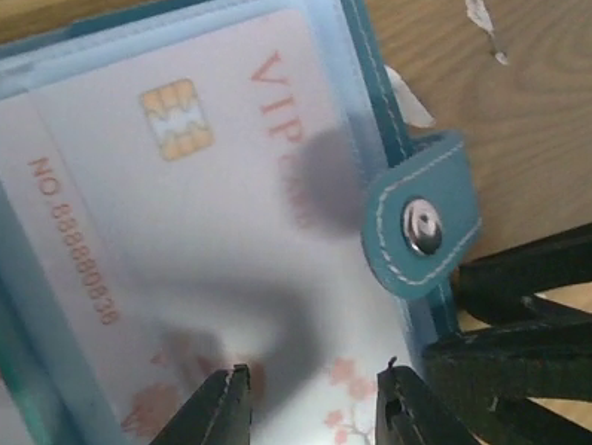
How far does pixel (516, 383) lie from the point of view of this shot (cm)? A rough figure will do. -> It's roughly 10 centimetres from the lens.
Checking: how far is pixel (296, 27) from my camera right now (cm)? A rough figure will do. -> The depth is 10 centimetres.
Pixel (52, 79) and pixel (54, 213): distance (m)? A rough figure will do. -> About 0.02 metres, straight-line.
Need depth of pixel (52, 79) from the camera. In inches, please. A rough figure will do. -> About 3 inches from the camera.
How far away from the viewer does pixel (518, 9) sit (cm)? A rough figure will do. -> Pixel (518, 9) sits about 15 centimetres away.
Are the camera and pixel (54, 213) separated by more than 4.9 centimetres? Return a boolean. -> True
